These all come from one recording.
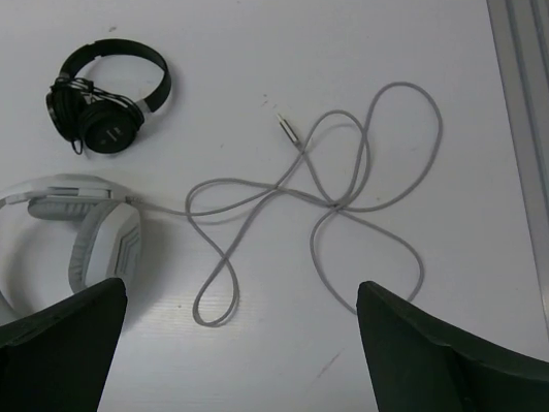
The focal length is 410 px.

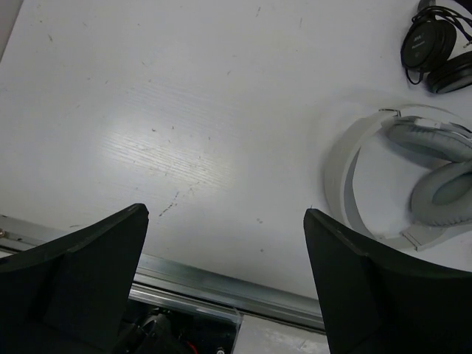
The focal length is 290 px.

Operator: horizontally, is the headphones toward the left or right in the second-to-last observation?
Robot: left
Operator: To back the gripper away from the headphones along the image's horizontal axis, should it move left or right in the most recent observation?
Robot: left
